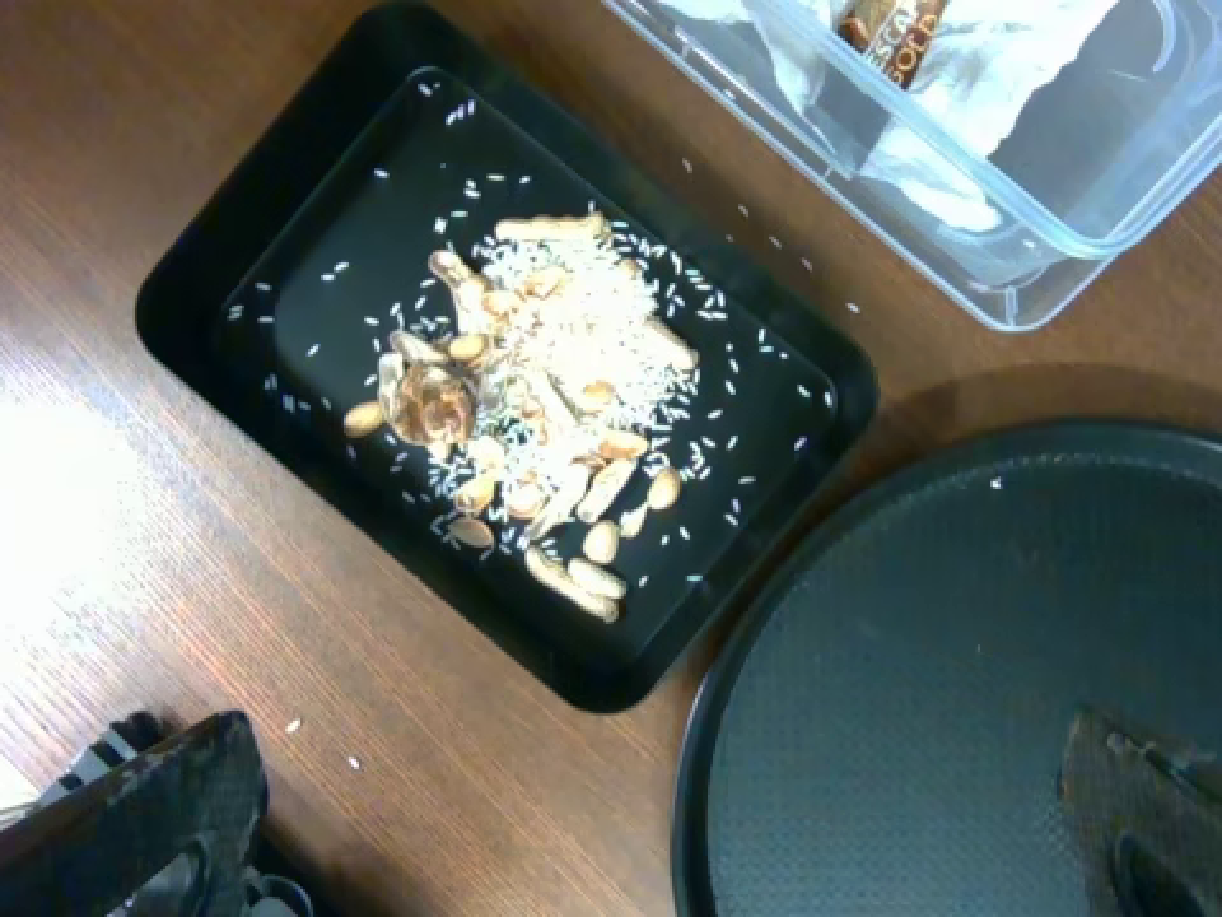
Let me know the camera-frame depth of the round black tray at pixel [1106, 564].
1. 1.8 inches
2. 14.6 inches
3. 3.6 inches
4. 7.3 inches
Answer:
2
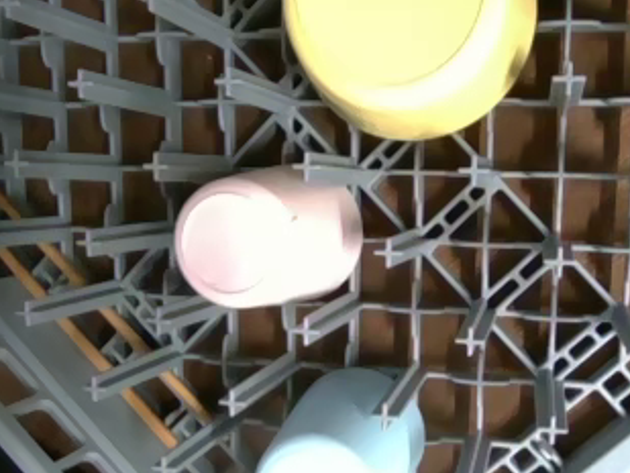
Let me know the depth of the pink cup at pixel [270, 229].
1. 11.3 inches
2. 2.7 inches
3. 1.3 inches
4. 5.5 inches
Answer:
1
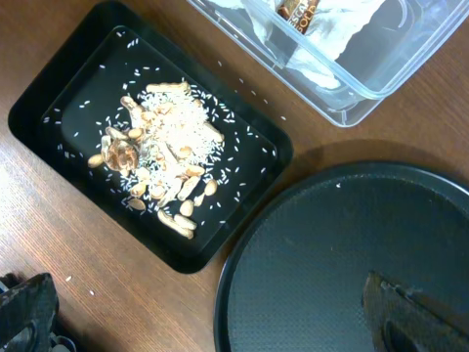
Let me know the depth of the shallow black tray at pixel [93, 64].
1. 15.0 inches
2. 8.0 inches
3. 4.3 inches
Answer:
1
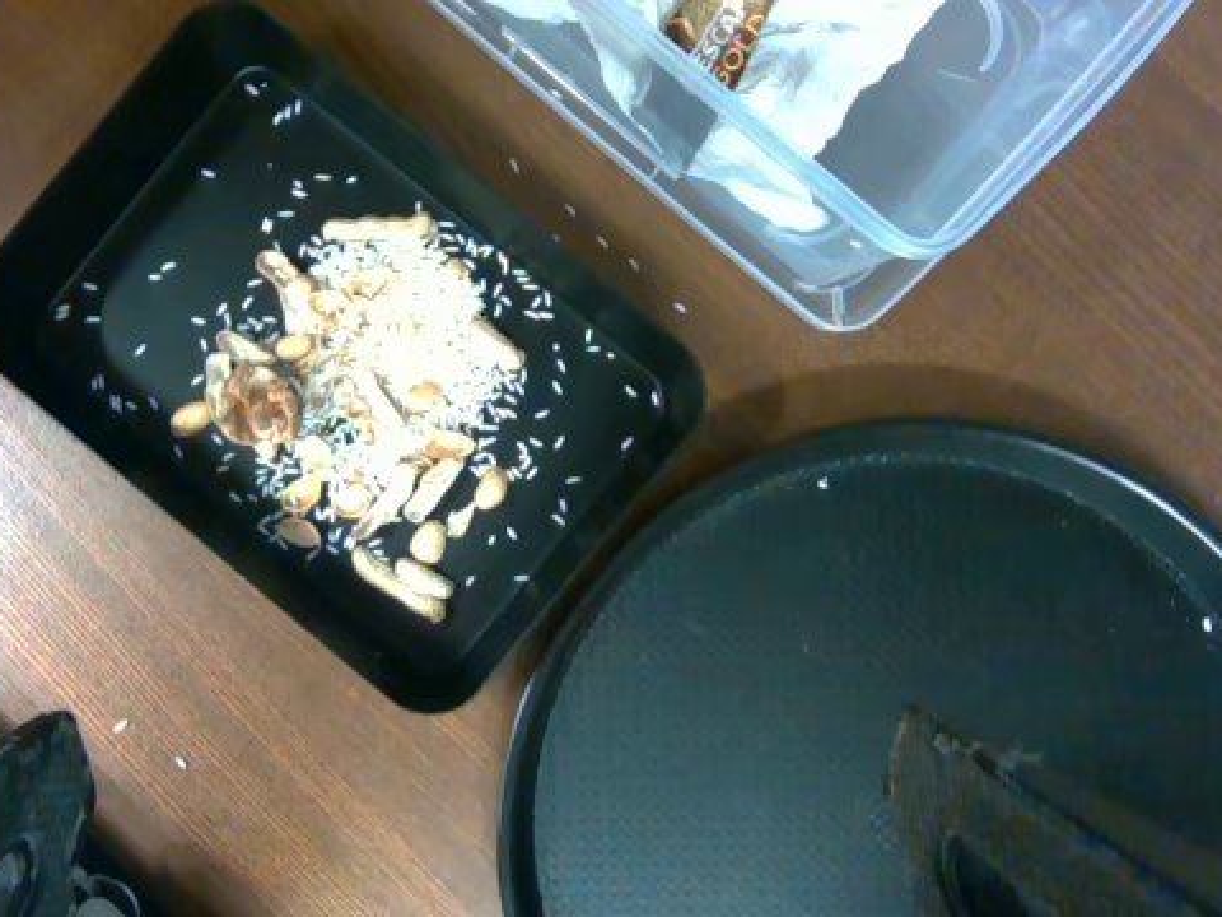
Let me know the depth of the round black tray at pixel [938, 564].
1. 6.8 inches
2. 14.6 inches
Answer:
2
